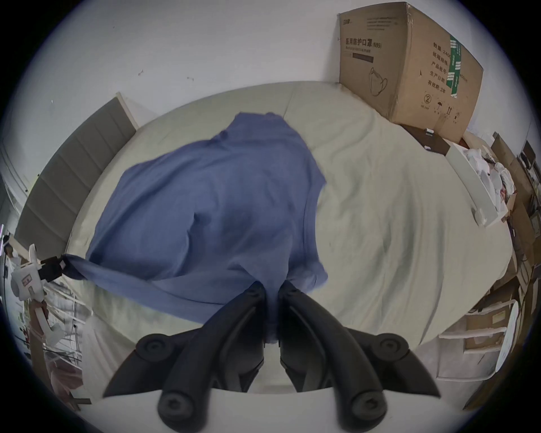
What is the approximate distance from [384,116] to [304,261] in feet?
2.032

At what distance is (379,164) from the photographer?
0.930 feet

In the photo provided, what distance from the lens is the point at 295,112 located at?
1.443 feet

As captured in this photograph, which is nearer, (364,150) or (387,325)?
(387,325)

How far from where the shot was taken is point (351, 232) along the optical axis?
0.711 ft

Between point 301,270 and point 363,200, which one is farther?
point 363,200

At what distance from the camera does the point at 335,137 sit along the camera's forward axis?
13.52 inches

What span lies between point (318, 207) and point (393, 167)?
0.218 metres

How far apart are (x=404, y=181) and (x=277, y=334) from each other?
35.5cm

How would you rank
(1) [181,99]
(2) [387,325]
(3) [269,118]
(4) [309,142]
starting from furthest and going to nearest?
(1) [181,99] > (3) [269,118] > (4) [309,142] > (2) [387,325]

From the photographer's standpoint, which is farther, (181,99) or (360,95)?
(181,99)

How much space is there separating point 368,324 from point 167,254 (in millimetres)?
309

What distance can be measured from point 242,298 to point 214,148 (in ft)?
1.177

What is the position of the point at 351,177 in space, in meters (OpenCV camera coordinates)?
(0.152, -0.073, 0.270)

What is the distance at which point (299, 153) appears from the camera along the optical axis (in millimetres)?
306

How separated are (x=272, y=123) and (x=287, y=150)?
0.404ft

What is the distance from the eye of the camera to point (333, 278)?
18.8 centimetres

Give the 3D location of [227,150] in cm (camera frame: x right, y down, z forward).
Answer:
(-9.6, -15.0, 33.4)

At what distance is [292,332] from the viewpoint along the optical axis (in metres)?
0.070

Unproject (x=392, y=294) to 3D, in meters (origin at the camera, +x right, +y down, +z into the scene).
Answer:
(0.167, 0.107, 0.160)

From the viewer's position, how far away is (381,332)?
0.138 metres

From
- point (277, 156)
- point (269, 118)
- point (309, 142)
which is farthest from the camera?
point (269, 118)

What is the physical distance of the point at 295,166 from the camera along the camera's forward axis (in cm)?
28.7
